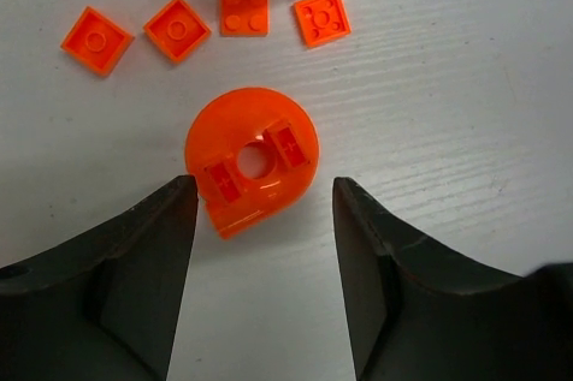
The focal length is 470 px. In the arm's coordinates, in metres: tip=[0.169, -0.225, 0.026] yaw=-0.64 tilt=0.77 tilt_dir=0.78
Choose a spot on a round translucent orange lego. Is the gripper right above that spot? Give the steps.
Round translucent orange lego: pixel (258, 123)
Where the gripper would land: (265, 175)
Error right in the picture: about -0.003 m
Error up in the picture: about 0.019 m
Picture right, in the arm's axes = (cos(yaw), sin(yaw)) = (cos(-0.64), sin(-0.64)) = (0.802, -0.597)
Picture up, in the arm's axes = (-sin(yaw), cos(yaw)) = (0.597, 0.802)
Move = error right * picture right + error up * picture up = -0.003 * (0.802, -0.597) + 0.019 * (0.597, 0.802) = (0.009, 0.017) m
New position = tip + move = (0.169, -0.225) + (0.009, 0.017) = (0.178, -0.208) m
Length of the move = sqrt(0.009^2 + 0.017^2) = 0.019 m
Lined up (within 0.02 m)? 0.019 < 0.02, so yes
